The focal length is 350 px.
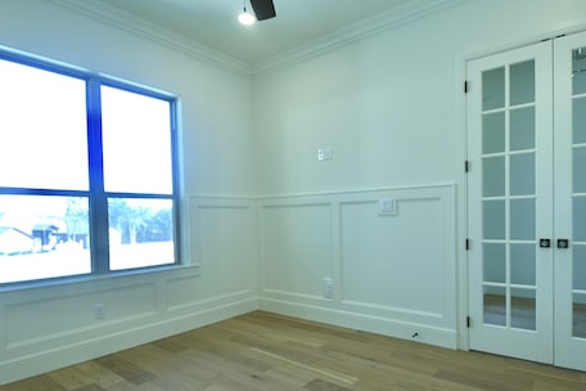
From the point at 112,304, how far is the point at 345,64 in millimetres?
3184

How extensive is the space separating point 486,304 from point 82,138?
12.1ft

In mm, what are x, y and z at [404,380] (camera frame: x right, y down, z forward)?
(784, 1296, 2276)

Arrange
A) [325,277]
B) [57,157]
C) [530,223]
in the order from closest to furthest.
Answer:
[530,223] < [57,157] < [325,277]

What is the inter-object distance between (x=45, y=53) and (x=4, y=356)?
2305mm

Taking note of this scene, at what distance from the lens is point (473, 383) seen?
216 cm

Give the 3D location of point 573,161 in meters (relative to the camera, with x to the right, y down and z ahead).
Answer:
(2.04, -0.24, 2.38)

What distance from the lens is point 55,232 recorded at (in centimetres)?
295

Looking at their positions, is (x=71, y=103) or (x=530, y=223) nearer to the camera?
(x=530, y=223)

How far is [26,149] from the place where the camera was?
9.45 feet

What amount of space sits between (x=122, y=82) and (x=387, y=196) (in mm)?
2707

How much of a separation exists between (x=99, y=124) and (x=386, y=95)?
103 inches

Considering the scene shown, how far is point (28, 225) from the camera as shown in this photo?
2.84m

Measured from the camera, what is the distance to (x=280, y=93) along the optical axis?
13.8ft

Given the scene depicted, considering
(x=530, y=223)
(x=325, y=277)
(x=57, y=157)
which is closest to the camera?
(x=530, y=223)

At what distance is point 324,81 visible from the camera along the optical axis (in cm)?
381

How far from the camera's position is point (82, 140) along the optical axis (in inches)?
126

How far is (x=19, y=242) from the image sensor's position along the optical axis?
2.78 m

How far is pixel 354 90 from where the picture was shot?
356 centimetres

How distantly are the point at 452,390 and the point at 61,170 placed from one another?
3.42m

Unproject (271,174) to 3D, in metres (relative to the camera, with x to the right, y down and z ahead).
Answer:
(-0.24, -0.24, 4.29)

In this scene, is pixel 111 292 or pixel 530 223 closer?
pixel 530 223

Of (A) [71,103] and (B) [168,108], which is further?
(B) [168,108]
